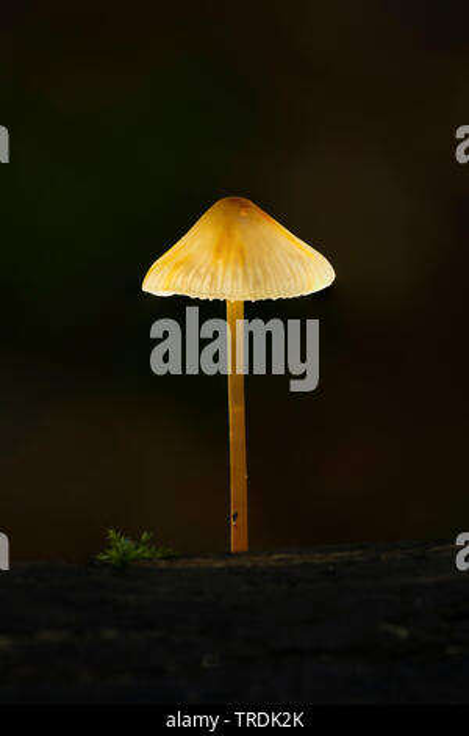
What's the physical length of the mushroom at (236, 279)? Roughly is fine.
2 inches.
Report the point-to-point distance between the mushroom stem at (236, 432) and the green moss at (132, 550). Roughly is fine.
1 inch.
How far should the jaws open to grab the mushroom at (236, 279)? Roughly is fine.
1 inch.
